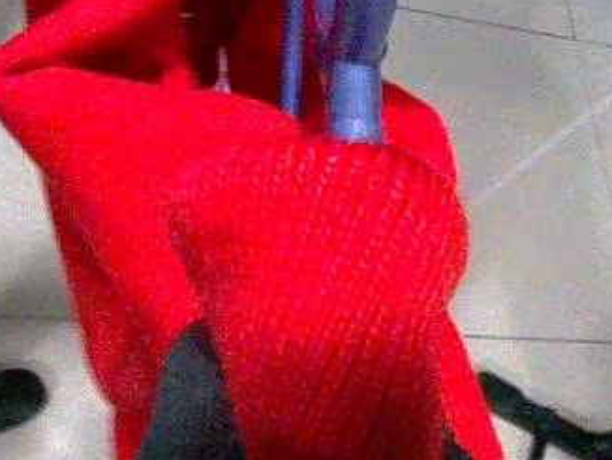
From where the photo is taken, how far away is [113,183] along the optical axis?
111 mm

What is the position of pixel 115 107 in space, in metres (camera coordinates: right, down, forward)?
(-0.029, -0.018, 0.114)

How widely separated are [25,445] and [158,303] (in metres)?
0.746

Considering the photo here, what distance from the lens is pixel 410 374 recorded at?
5.5cm

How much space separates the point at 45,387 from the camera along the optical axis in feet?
2.600

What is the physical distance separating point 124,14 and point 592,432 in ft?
3.250

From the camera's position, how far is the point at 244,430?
0.193ft

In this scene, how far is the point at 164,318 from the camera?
107mm

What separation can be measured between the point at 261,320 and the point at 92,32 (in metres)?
0.085

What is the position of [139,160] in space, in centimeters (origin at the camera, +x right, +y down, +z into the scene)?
(-2.5, -1.0, 11.0)

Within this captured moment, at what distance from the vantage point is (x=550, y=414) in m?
0.979

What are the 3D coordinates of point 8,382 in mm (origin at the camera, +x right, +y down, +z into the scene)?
(-307, 156, 737)

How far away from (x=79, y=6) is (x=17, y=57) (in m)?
0.014

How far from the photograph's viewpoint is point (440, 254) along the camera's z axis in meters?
0.057

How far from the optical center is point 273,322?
5.6cm

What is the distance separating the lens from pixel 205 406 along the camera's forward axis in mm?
64

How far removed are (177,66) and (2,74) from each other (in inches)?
1.42
